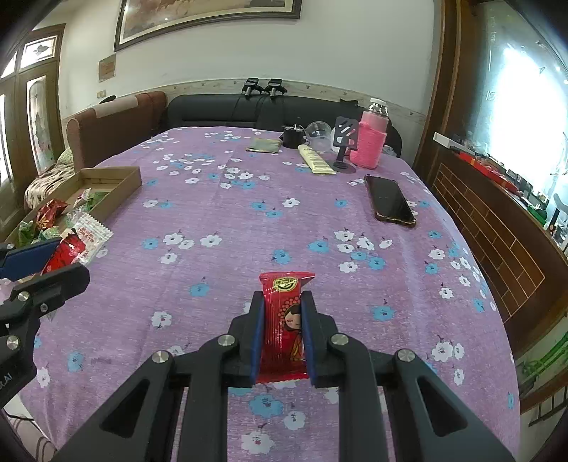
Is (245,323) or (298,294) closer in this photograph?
(245,323)

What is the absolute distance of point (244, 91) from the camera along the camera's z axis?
136.2 centimetres

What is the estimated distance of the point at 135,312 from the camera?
165 mm

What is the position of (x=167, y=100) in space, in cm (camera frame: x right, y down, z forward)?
(-105.2, -127.9, 148.6)

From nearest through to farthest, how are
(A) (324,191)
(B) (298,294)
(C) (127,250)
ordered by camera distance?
(B) (298,294) < (C) (127,250) < (A) (324,191)

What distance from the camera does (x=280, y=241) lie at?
0.27 metres

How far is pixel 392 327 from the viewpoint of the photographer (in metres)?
0.18

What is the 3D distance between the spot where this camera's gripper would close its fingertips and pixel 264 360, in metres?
0.04

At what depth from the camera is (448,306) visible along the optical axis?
0.635ft

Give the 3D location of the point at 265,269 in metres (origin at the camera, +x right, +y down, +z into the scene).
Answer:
(-0.019, 0.031, 0.229)

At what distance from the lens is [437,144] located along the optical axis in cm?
108.1

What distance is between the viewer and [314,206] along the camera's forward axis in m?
0.34

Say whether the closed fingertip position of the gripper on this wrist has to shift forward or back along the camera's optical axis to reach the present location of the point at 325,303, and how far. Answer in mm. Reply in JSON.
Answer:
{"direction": "forward", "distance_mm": 72}

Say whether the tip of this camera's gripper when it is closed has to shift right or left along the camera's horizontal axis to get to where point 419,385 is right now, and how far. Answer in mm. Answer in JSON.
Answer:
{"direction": "right", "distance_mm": 46}

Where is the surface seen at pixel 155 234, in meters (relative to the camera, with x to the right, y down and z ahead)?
(-0.167, -0.009, 0.253)

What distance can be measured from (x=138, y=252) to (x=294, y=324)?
8.64 inches

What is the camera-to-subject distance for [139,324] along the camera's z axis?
0.16 meters

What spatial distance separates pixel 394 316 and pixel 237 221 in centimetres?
22.4

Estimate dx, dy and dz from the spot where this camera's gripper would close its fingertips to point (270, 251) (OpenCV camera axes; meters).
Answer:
(-0.015, -0.024, 0.122)

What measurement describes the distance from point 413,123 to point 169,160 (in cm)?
183.5

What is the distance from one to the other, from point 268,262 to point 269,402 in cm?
14.6

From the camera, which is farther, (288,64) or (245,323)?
(288,64)

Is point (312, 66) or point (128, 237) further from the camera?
point (312, 66)

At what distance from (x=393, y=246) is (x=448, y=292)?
0.10 meters

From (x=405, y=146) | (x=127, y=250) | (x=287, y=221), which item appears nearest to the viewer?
(x=127, y=250)

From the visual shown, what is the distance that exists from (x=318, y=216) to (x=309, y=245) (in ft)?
0.21

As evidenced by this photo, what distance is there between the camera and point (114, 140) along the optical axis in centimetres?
106.6
